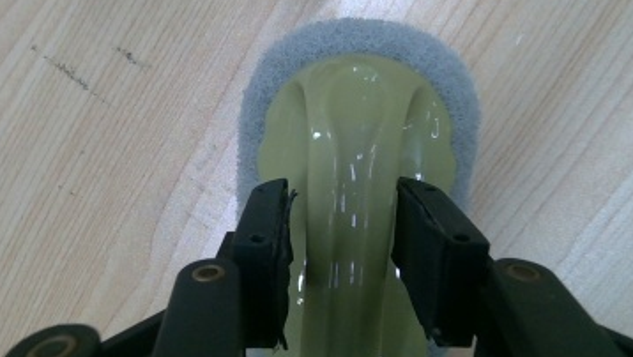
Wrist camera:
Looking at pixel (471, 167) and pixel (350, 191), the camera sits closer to pixel (350, 191).
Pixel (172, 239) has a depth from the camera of 160 mm.
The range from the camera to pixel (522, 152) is 141 mm.
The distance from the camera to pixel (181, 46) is 151 mm.
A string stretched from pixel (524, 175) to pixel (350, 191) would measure 86 mm.
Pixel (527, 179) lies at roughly 141 mm from the camera.
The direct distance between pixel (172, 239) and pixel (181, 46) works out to 79 mm.
